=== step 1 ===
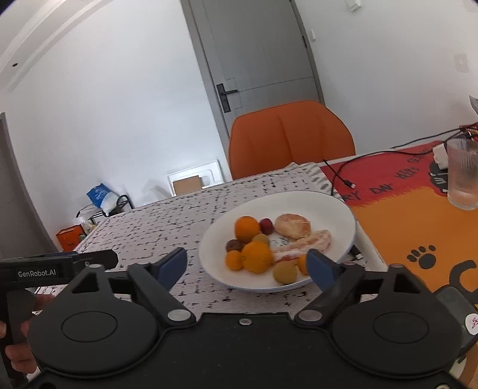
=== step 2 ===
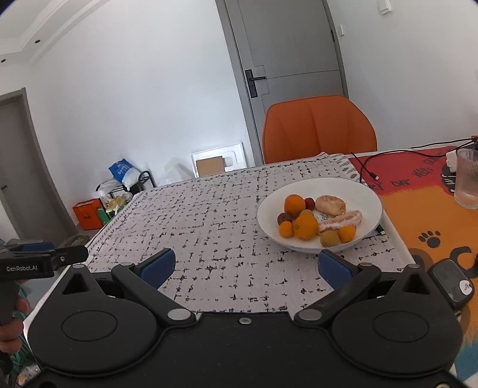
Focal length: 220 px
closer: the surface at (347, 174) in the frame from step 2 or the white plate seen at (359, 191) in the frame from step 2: white plate seen at (359, 191) in the frame from step 2
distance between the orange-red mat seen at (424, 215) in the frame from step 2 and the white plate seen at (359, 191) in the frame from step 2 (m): 0.14
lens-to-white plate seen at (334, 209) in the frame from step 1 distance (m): 0.29
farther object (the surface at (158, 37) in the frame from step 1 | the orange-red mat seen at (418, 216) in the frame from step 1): surface at (158, 37) in the frame from step 1
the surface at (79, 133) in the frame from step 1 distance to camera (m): 1.65
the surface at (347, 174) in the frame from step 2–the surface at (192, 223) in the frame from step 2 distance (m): 0.36
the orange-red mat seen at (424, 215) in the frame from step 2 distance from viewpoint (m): 0.30
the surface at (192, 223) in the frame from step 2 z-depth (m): 0.45
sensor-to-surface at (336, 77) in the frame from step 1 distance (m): 1.22
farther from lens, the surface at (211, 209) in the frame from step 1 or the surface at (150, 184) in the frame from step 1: surface at (150, 184) in the frame from step 1
